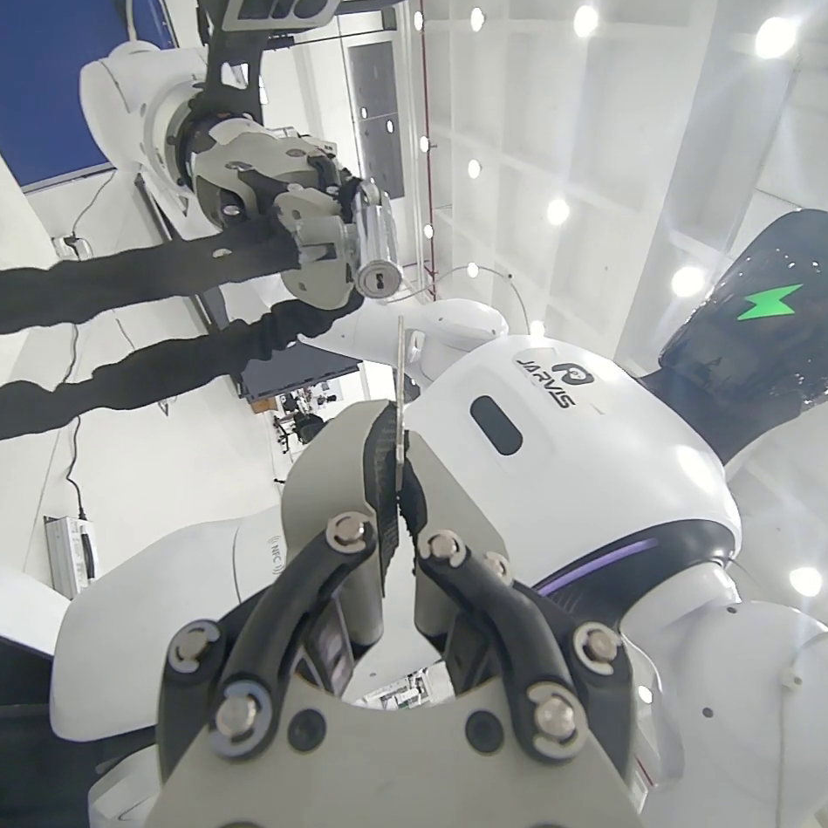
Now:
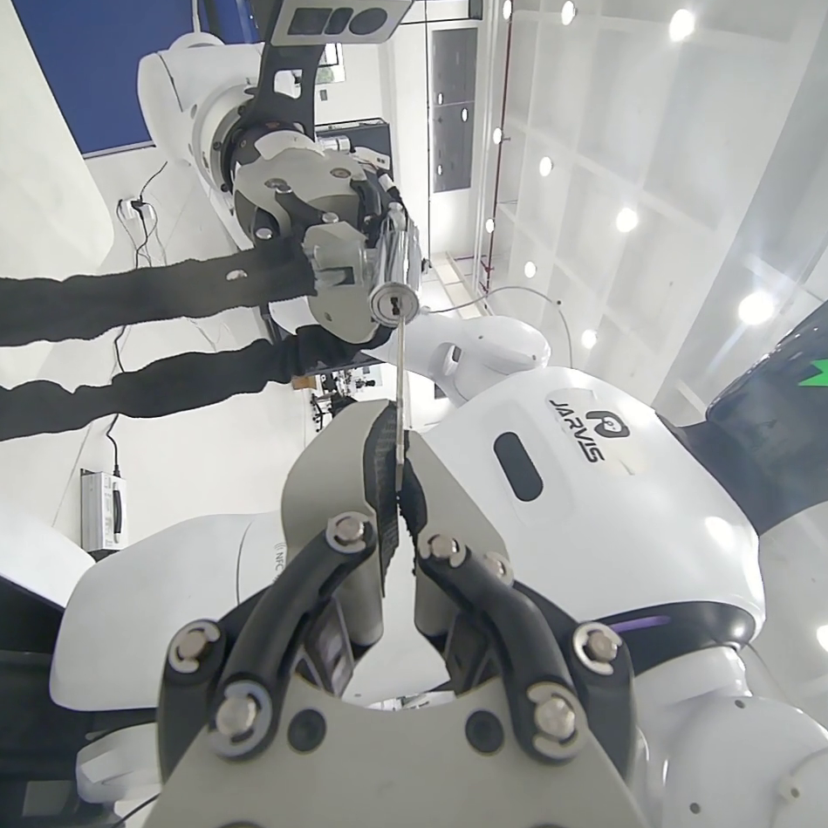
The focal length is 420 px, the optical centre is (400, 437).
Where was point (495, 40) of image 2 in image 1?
[410, 51]
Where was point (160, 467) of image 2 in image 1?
[127, 505]
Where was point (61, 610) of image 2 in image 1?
[48, 656]
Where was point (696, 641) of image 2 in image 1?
[683, 560]
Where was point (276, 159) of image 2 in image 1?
[232, 143]
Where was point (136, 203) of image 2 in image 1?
[69, 239]
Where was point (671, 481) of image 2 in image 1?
[637, 417]
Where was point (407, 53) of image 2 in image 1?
[325, 71]
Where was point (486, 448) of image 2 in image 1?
[463, 414]
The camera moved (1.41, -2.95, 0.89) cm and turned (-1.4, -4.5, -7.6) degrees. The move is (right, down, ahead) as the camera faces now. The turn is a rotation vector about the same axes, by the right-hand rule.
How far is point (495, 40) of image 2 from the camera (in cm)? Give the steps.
Same point in image 1: (410, 51)
Lens distortion: too large to triangulate
Depth by eye ≈ 526.3 cm
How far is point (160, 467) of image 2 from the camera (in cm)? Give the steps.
Same point in image 1: (127, 505)
Lens distortion: small
With the camera's turn undone = (127, 505) rotated by (1.4, 4.5, 7.6) degrees = (167, 459)
Shift in y = 459 − 467 = -8 px, too small to triangulate
Depth by eye ≈ 172.5 cm
